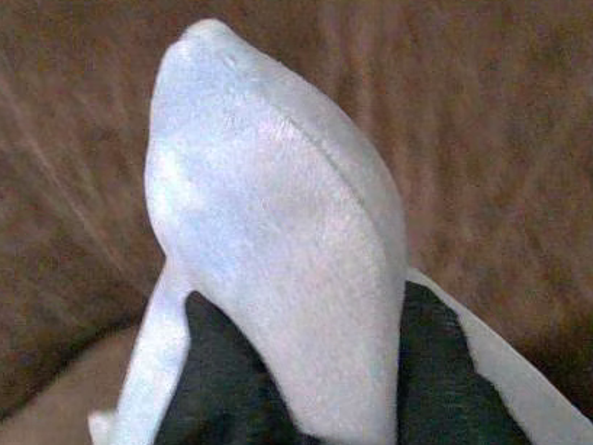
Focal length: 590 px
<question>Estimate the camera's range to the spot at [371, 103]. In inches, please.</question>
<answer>It's roughly 14.0 inches from the lens.</answer>
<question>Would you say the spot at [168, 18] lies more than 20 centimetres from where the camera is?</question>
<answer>yes</answer>
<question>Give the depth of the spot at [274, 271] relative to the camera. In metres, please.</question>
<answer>Looks like 0.067 metres.</answer>
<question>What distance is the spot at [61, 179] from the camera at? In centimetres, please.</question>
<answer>It's about 49.2 centimetres away.</answer>
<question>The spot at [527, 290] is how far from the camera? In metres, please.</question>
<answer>Maybe 0.319 metres.</answer>
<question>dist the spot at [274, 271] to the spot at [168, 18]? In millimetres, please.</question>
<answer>376 millimetres or so.</answer>
